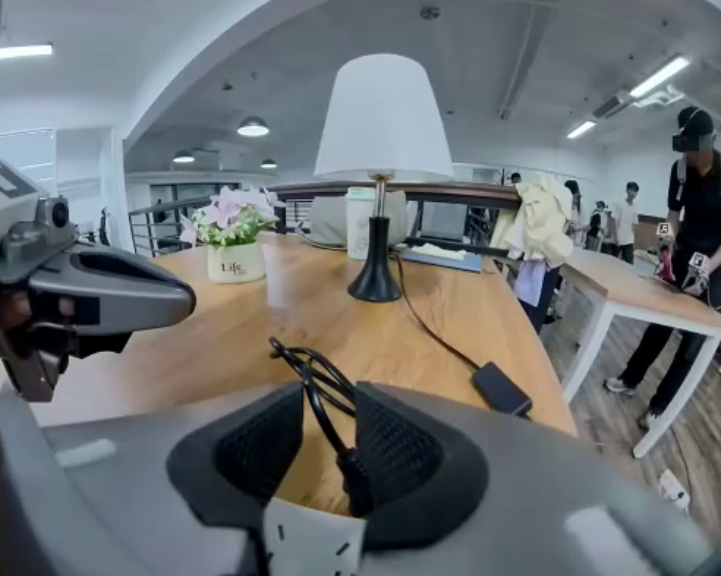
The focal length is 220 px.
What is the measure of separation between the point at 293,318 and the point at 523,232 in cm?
75.0

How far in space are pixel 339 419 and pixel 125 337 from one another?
0.545ft

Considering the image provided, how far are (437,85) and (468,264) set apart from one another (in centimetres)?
433.6

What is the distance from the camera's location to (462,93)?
3.10 meters

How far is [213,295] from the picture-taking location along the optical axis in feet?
1.12

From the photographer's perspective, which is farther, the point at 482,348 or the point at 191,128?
the point at 191,128

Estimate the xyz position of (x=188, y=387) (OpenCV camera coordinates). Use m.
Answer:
(-0.157, 0.097, 0.161)

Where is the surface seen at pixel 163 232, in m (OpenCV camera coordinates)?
(-3.820, -1.065, 3.228)

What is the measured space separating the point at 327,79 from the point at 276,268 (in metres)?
4.18

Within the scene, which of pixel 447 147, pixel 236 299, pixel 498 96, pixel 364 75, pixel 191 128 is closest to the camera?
pixel 364 75

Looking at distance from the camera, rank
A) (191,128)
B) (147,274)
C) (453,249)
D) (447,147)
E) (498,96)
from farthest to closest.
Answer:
(191,128) > (498,96) > (453,249) > (447,147) > (147,274)

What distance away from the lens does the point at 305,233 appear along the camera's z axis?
2.581 ft

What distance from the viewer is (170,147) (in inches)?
145.55

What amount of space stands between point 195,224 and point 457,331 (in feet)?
1.51

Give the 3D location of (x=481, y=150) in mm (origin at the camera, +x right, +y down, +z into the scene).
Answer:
(2843, -3048, 4301)

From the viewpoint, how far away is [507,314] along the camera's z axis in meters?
0.34

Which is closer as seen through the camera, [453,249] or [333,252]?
[333,252]

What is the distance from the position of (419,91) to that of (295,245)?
61.6cm

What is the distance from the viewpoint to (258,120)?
2.59 metres

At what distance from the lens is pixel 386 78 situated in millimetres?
208

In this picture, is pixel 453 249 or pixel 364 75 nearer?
pixel 364 75

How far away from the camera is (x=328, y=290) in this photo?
0.40 metres

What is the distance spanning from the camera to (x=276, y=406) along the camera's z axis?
0.08m
